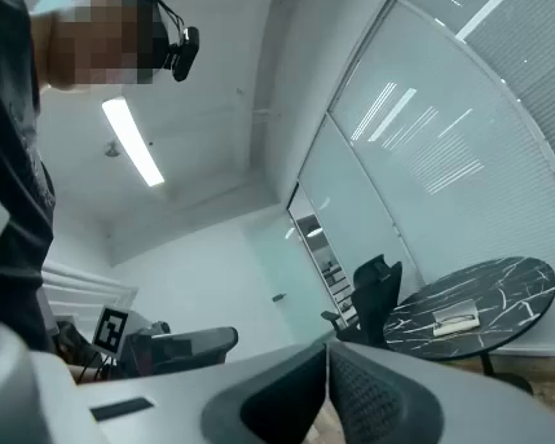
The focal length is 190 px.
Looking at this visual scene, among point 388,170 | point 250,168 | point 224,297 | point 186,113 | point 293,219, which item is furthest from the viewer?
point 250,168

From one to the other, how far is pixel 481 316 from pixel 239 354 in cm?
286.5

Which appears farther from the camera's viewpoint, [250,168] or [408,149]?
[250,168]

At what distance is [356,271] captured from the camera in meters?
1.202

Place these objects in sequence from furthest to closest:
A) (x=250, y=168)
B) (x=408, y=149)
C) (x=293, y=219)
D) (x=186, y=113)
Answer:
1. (x=250, y=168)
2. (x=293, y=219)
3. (x=186, y=113)
4. (x=408, y=149)

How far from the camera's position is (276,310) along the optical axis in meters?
2.794

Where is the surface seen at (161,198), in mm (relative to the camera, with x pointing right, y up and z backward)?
(-2023, 426, -3313)

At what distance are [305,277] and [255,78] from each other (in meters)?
2.915

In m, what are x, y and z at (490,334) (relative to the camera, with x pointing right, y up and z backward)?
(0.581, -0.307, -0.283)

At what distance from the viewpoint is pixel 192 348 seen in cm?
20.7

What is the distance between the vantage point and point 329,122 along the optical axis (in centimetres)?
175.0

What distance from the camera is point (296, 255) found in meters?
3.230

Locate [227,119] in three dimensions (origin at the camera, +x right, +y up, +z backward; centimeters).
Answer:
(-76.3, 147.1, -275.9)

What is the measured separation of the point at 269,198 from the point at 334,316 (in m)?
2.595

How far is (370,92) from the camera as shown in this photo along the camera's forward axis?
1196 mm

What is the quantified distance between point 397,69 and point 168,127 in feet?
8.656

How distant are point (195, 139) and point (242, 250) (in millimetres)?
1813

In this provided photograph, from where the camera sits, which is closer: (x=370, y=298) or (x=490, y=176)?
(x=490, y=176)

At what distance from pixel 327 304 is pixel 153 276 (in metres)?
2.787

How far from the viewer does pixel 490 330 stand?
295 millimetres

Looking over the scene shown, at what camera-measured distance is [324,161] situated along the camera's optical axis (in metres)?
2.023

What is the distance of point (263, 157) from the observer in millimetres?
3743

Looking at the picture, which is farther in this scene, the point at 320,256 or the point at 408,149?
the point at 320,256
